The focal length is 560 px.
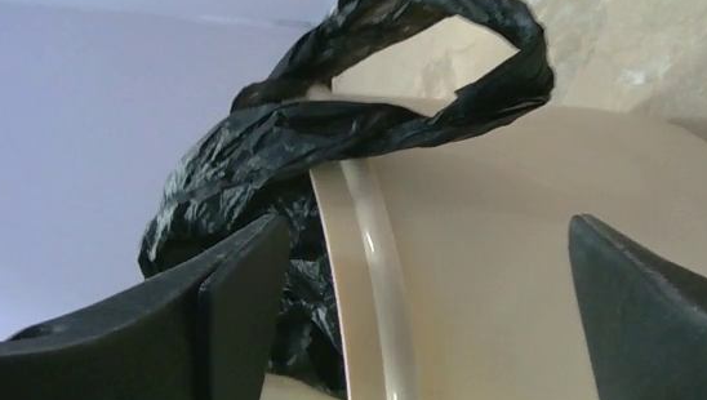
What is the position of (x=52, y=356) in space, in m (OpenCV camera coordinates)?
(-0.031, 0.016, 0.063)

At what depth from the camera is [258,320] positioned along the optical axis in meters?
0.127

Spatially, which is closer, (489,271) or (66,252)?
(489,271)

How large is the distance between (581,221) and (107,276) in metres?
0.804

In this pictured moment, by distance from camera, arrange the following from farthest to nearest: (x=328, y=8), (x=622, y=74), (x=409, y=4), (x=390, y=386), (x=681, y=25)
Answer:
(x=328, y=8) → (x=622, y=74) → (x=681, y=25) → (x=409, y=4) → (x=390, y=386)

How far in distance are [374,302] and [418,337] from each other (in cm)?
1.7

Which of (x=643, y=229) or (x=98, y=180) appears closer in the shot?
(x=643, y=229)

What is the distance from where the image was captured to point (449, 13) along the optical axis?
189 millimetres

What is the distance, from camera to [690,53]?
305mm

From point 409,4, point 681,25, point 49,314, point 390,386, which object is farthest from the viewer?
point 49,314

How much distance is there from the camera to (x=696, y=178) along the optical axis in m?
0.245

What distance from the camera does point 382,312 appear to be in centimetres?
16.3

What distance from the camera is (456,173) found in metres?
0.194

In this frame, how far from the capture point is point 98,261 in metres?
0.831

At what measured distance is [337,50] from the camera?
21.8 cm

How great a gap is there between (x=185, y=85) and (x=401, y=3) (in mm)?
778

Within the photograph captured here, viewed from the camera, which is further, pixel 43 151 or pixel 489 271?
pixel 43 151

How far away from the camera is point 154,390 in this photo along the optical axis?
0.274 ft

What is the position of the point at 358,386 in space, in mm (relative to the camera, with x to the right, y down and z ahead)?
(2, 52, 161)

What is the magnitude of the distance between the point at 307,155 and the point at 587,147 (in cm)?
13.3

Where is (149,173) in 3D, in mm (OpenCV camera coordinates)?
(-297, -40, 875)

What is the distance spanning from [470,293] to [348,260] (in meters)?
0.040

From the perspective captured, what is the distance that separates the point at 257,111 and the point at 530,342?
11.2 cm
